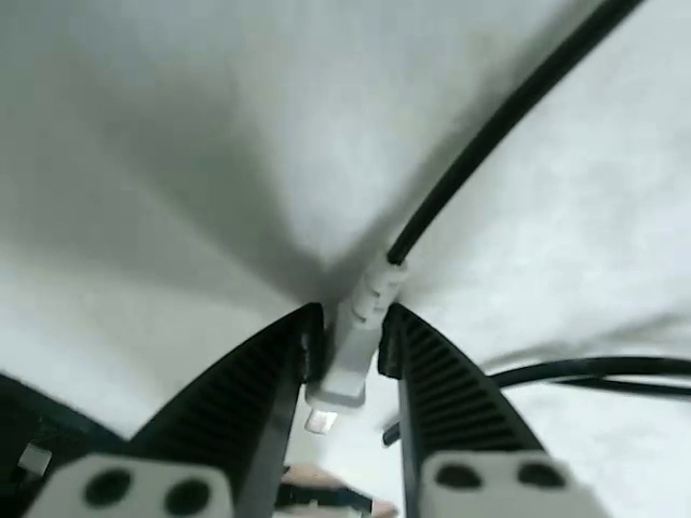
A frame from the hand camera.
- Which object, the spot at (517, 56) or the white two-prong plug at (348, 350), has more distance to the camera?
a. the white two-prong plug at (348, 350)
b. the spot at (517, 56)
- a
